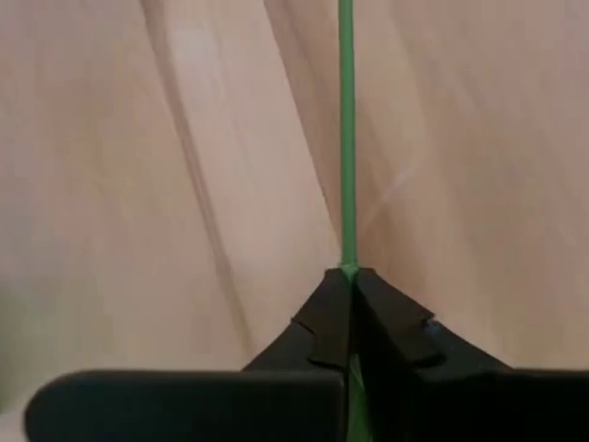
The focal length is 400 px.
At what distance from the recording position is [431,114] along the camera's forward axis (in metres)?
0.148

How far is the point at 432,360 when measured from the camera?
0.059m

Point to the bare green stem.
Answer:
(347,260)

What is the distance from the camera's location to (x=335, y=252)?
0.490 ft

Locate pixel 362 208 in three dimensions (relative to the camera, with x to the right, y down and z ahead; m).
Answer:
(0.026, -0.005, 0.149)

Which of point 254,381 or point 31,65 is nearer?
point 254,381

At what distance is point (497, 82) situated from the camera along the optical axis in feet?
0.479

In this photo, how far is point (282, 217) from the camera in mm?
152

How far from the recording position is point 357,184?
14.9 centimetres

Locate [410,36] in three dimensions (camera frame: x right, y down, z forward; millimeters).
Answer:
(44, -70, 150)

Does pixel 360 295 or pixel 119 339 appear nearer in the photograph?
pixel 360 295

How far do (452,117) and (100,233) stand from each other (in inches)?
5.61

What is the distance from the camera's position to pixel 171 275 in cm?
15.5

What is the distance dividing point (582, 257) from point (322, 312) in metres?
0.119

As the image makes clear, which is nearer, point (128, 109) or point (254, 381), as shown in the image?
point (254, 381)

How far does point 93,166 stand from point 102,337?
6.7 centimetres

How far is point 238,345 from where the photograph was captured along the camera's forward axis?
151 millimetres

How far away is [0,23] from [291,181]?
0.134 meters
